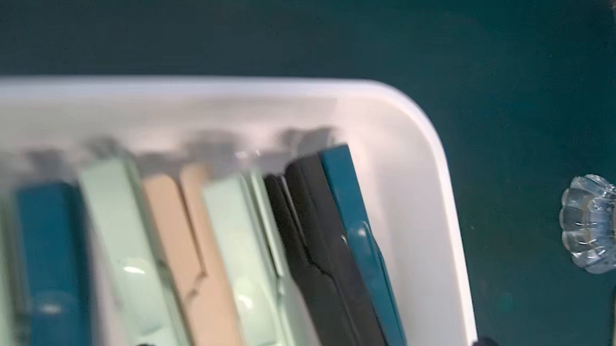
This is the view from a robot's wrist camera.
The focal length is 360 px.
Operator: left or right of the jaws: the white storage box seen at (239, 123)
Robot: To bring the tool in line with the white storage box seen at (239, 123), nudge it left.
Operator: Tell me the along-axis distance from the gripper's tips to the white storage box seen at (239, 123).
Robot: The remaining forward travel before the fingers are even with the white storage box seen at (239, 123) is 0.110 meters.
